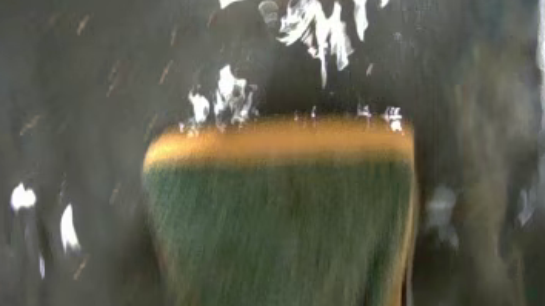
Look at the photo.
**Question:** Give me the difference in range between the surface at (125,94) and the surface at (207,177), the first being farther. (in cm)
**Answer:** 2.6

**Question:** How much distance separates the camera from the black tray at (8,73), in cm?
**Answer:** 12.2

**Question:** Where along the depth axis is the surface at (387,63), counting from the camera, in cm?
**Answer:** 11.5

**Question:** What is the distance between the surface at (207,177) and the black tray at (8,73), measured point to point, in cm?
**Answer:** 6.1

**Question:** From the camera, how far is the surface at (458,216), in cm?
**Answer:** 11.7

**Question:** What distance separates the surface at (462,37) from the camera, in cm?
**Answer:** 11.3

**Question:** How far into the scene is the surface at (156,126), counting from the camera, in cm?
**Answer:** 12.0

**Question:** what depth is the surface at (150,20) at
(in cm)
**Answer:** 11.8

